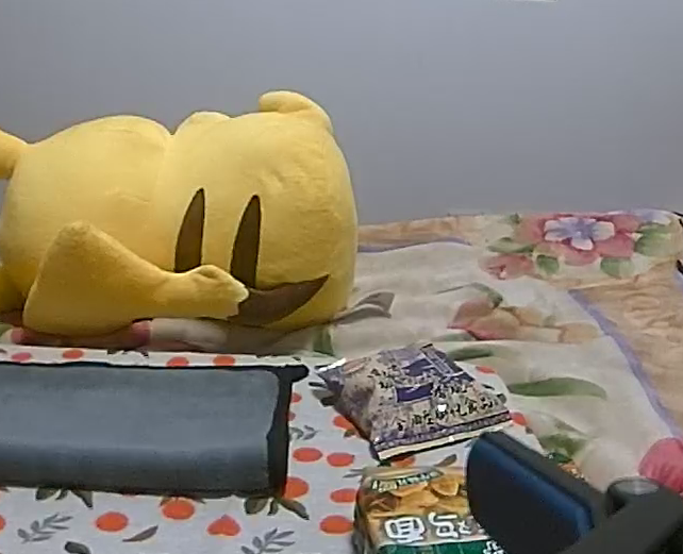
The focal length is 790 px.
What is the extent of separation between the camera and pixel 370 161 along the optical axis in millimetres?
1872

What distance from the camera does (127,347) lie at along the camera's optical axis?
768 mm

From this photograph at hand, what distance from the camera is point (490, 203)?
1909 millimetres

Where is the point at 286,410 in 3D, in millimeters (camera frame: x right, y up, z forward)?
(-40, -102, 594)

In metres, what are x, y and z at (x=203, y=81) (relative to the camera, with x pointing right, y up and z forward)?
(-0.319, 0.463, 1.803)

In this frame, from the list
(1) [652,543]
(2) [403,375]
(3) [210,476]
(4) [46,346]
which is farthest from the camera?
(4) [46,346]

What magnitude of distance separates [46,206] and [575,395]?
54.4 cm

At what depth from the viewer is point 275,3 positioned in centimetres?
175.7

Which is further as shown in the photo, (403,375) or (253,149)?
(253,149)

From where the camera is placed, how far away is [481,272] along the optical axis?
3.327 ft

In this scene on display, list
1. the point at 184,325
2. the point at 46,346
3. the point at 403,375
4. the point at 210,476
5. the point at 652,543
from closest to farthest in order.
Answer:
the point at 652,543 < the point at 210,476 < the point at 403,375 < the point at 46,346 < the point at 184,325

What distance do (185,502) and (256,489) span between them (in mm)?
47

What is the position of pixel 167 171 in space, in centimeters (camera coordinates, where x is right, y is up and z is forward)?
(-18.0, 11.0, 80.2)

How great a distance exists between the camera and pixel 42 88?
1.788 meters

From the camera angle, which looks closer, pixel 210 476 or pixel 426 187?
pixel 210 476

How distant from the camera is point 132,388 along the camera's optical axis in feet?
2.028

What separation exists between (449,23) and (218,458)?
1507mm

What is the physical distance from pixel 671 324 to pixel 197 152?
564mm

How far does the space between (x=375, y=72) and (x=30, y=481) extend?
149.0cm

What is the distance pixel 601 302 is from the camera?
918mm

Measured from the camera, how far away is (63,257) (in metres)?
0.697

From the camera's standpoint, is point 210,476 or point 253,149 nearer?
point 210,476

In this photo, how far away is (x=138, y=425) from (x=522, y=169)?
1.505m
